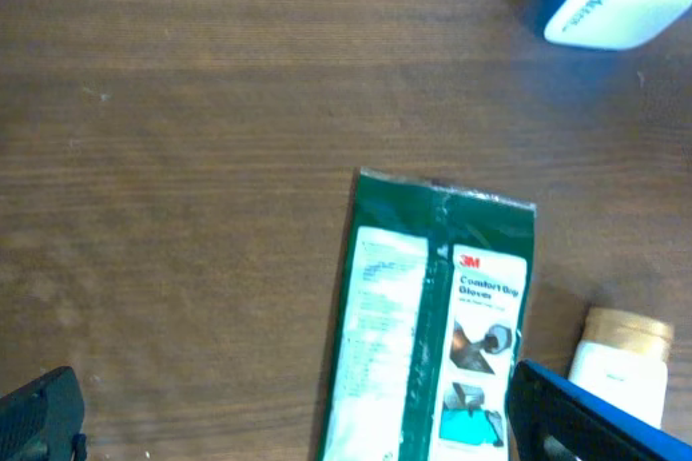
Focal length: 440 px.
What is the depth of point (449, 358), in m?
0.300
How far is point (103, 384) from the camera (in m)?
0.295
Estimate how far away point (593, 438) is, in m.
0.069
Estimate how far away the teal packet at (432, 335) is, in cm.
31.7
